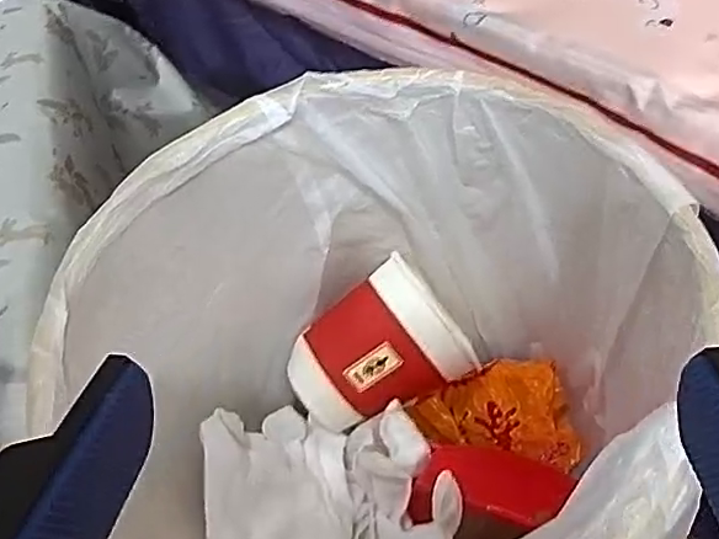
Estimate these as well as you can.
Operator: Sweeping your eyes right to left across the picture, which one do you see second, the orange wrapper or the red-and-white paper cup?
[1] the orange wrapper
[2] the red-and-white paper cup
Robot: 2
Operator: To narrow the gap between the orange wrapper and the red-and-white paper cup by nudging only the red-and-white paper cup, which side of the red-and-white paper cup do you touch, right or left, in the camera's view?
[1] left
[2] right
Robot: 1
